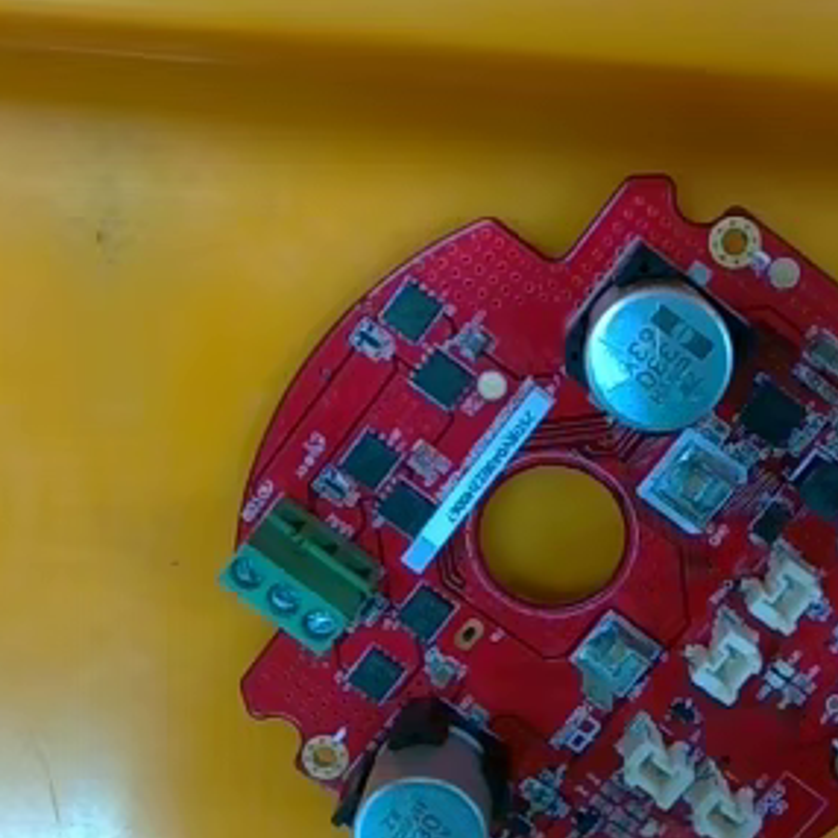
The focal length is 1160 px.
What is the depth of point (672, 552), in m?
0.147
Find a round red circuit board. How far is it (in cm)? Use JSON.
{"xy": [610, 537], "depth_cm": 14.8}
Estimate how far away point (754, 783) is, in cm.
15.8
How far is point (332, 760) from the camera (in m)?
0.153
